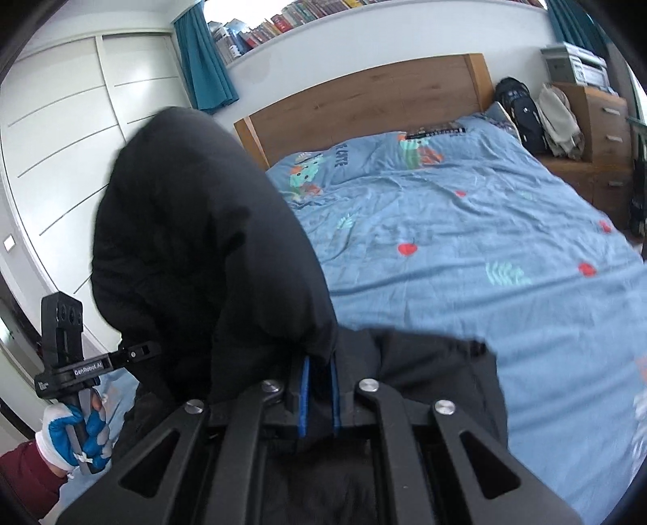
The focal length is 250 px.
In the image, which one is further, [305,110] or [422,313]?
[305,110]

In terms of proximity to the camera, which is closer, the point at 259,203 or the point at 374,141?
the point at 259,203

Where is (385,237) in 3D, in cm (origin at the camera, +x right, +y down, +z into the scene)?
(14.6, -7.6, 53.3)

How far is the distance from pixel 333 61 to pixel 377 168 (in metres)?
0.743

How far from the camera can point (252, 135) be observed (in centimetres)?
135.7

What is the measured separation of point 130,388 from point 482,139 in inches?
55.15

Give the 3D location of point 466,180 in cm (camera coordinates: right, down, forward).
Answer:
(44.5, -27.8, 62.6)

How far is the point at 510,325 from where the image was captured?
0.249m

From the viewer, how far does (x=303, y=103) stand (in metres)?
1.169

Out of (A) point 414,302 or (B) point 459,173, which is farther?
(B) point 459,173

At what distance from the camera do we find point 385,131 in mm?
1143

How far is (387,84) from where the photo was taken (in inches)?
38.69

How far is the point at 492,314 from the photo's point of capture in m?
0.276

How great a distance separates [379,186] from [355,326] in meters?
0.598

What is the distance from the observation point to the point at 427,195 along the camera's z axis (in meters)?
0.623

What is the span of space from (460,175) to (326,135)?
847 millimetres

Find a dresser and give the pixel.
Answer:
(602, 133)

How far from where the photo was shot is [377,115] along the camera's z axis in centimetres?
110.3

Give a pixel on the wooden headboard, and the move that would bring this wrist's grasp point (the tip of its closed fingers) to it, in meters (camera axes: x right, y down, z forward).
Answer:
(364, 101), offset (0.233, -0.940, 0.948)
